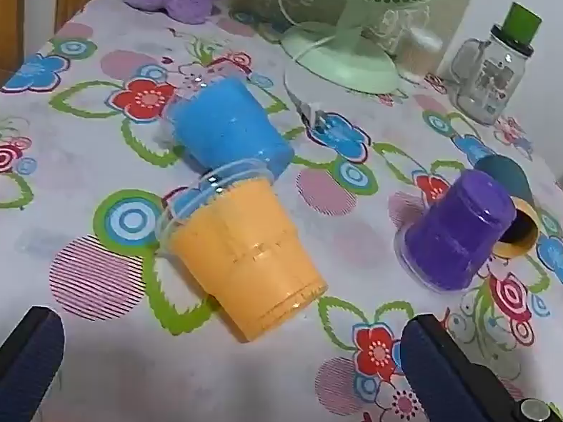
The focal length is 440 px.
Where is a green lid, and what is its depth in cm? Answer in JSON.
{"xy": [519, 24], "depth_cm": 48.7}
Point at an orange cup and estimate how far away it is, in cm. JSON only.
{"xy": [229, 227], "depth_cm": 22.0}
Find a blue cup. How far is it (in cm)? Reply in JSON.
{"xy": [221, 124], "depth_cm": 30.5}
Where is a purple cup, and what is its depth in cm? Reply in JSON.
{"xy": [444, 246], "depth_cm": 28.7}
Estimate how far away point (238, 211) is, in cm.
22.3
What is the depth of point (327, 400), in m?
0.223
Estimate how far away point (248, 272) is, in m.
0.216
